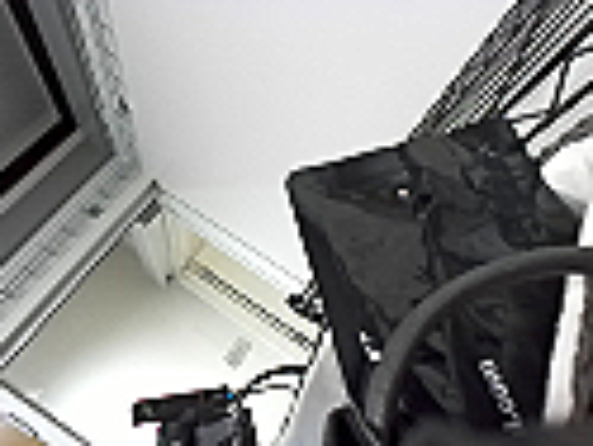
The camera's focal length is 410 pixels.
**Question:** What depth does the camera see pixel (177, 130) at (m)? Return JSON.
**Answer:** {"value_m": 1.3}

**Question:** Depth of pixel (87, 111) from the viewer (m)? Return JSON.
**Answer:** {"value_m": 1.5}

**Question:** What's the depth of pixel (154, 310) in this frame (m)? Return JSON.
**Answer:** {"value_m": 2.8}

